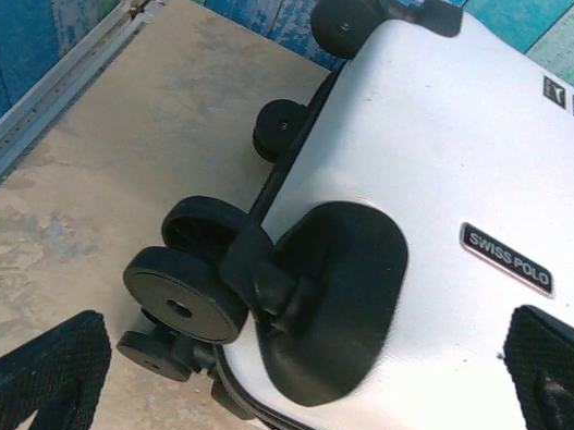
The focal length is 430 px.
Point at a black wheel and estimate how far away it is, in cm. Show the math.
Pixel: (148, 351)
Edges: (122, 336), (190, 370)
Size in pixels = sqrt((190 - 122)**2 + (370 - 336)**2) = 76 px
True size ~ 5.3 cm
Depth = focal length * true size / size in pixels = 430 * 5.3 / 76 = 30.0 cm
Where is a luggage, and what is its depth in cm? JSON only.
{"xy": [429, 278], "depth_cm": 18.5}
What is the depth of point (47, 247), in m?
0.34
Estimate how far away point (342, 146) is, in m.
0.21
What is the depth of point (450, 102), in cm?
25.2
